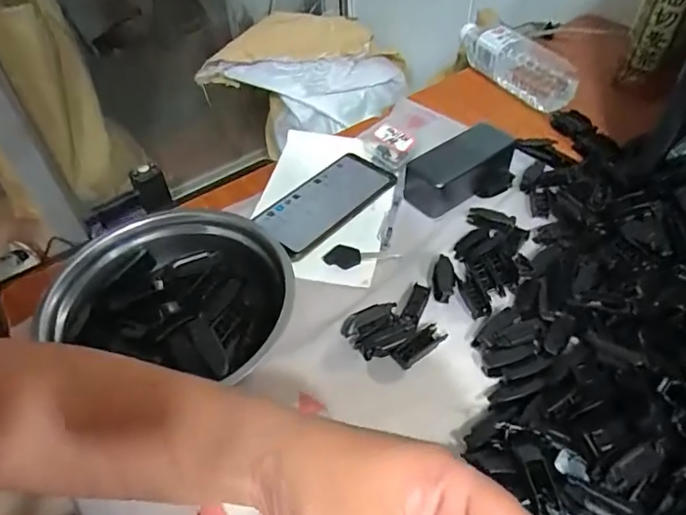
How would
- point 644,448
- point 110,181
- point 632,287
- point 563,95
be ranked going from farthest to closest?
point 110,181, point 563,95, point 632,287, point 644,448

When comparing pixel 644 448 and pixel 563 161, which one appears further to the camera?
pixel 563 161

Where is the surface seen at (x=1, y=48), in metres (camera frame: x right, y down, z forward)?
(-0.678, -0.414, 0.976)

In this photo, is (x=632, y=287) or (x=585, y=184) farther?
(x=585, y=184)

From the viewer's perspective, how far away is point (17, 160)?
1151 mm

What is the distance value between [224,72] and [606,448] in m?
1.068

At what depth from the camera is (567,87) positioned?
2.039ft

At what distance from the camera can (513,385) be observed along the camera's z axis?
39.5cm

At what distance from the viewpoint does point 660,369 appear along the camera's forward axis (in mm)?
364

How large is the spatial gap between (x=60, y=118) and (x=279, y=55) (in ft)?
1.677

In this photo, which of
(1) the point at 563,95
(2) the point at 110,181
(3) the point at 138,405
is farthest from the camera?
(2) the point at 110,181

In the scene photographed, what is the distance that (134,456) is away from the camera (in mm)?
234

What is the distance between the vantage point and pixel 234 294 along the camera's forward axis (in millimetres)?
443

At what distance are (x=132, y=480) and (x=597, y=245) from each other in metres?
0.436

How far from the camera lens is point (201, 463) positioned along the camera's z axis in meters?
0.220

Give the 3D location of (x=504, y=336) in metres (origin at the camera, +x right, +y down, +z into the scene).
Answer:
(0.138, 0.067, 0.418)

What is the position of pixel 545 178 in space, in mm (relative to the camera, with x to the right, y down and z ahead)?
(228, -88, 553)

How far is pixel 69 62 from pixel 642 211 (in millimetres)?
1258

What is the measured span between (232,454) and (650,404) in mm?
294

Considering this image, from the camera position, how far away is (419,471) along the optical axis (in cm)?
18.6

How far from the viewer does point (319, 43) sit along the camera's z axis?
1.133 meters

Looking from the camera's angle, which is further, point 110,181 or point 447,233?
point 110,181

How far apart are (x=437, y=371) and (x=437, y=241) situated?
14.8 centimetres
